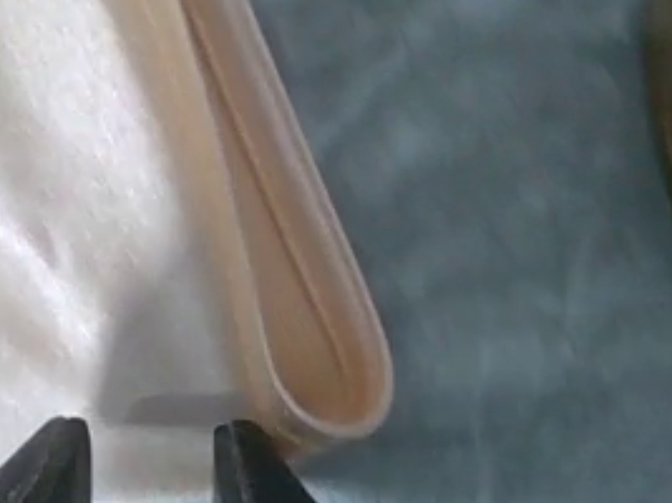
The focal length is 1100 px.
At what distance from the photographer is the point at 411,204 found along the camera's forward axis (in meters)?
0.139

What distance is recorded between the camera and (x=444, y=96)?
0.134m

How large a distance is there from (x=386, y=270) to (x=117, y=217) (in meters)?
0.037

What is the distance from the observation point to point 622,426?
0.142m

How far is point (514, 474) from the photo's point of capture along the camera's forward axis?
0.146 metres

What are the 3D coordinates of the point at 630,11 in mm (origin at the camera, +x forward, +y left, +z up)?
(128, -32, 27)

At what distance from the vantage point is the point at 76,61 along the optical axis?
0.141m

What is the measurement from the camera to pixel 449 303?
0.141 meters

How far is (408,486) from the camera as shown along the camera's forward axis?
14.9 centimetres

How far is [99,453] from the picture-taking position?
0.156 metres

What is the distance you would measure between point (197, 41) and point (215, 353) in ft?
0.137

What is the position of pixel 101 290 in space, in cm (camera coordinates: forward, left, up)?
(14.9, 3.3, -0.5)

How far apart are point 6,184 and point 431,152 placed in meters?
0.058

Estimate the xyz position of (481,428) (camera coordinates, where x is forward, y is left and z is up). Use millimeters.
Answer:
(145, -18, -23)

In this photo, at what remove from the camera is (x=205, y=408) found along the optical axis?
0.151 metres

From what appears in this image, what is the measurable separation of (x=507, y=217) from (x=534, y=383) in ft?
0.072

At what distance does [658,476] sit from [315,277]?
5.0 centimetres
